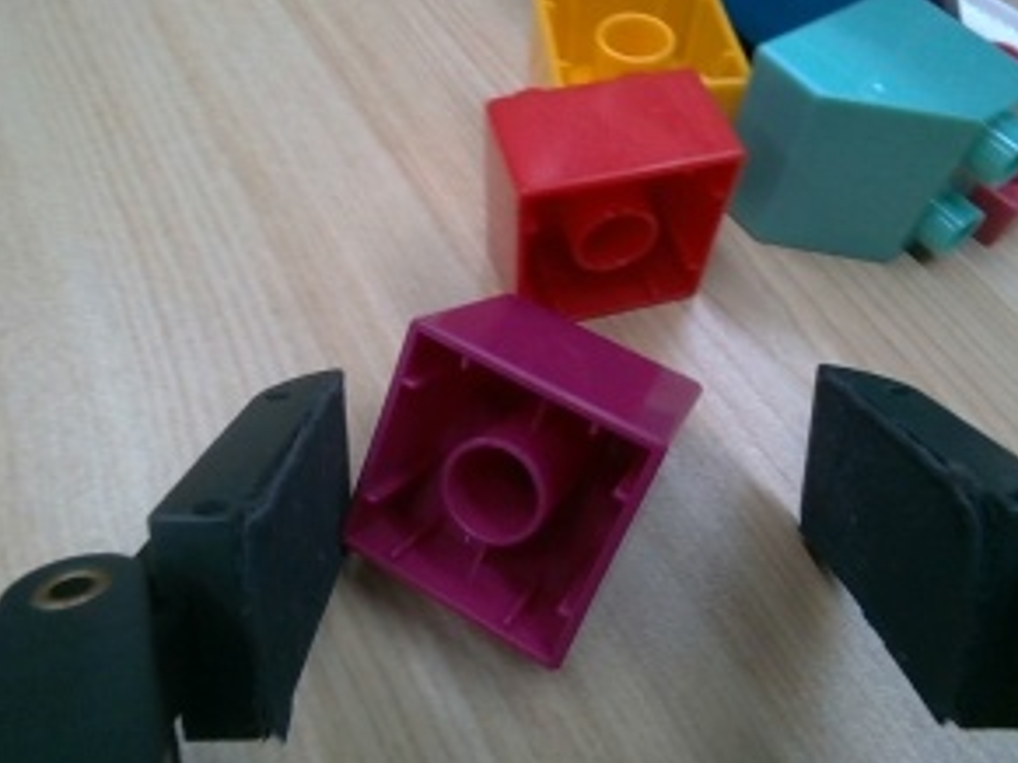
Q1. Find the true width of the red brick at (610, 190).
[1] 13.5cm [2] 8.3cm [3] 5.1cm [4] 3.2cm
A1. [4]

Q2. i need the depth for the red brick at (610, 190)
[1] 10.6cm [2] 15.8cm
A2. [1]

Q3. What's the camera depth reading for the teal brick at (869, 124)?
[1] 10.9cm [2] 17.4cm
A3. [1]

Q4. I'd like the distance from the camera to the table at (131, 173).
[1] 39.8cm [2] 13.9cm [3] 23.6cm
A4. [2]

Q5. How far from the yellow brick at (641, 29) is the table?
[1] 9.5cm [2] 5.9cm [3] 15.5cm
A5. [1]

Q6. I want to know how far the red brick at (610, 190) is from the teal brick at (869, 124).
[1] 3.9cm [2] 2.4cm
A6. [1]

